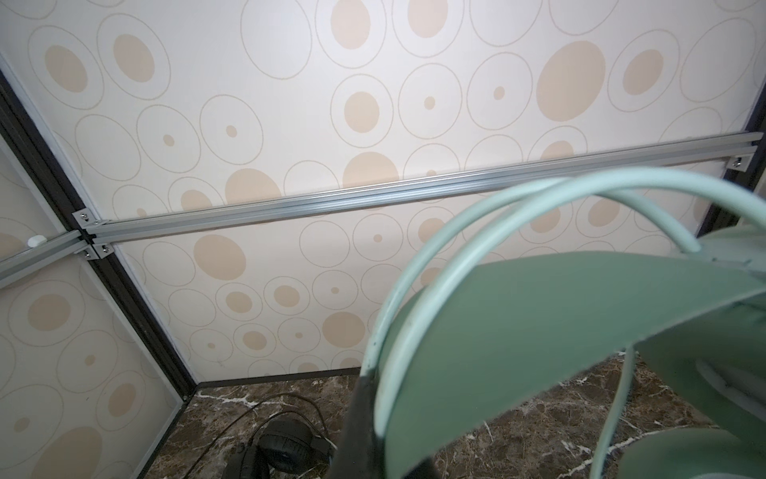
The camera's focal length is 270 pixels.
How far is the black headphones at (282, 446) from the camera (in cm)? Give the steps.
Actual span ~ 15.9 cm
Endpoints: (232, 454), (328, 440)
Span in the image = sqrt((328 - 232)**2 + (454 - 440)**2) = 97 px
Distance from the camera = focal length * actual span / span in the image = 270 * 15.9 / 97 = 44.3 cm
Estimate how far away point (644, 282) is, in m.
0.073
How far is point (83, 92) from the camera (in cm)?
42.8
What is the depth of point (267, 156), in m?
0.473
